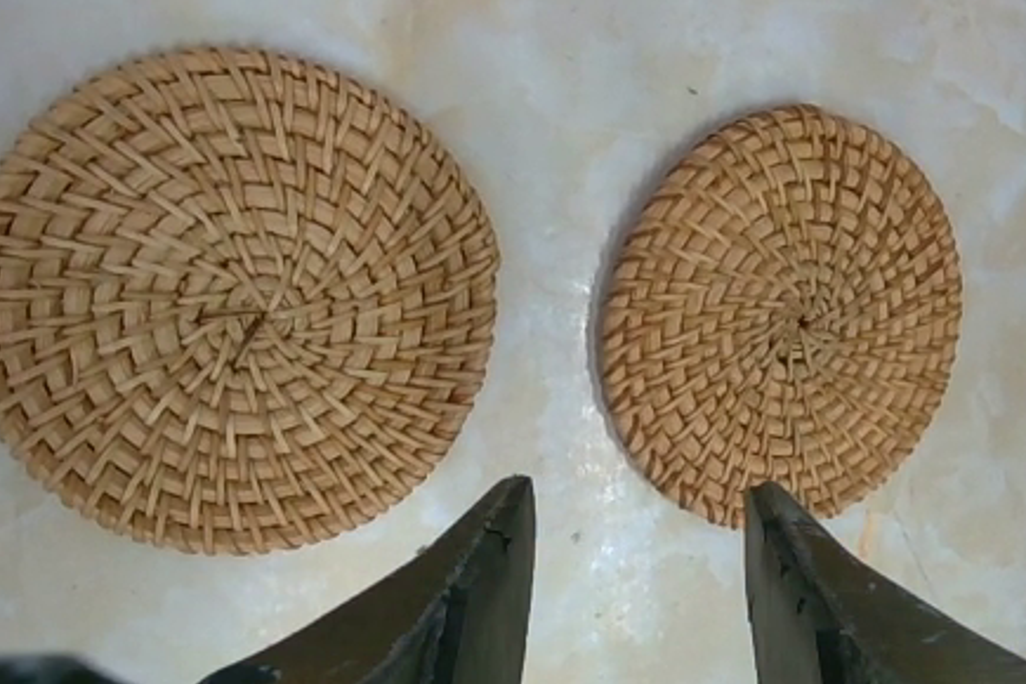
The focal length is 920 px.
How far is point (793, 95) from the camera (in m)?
0.226
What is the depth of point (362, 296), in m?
0.187
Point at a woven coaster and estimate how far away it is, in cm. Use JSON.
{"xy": [227, 291], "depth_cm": 17.7}
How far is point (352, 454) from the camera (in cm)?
19.4
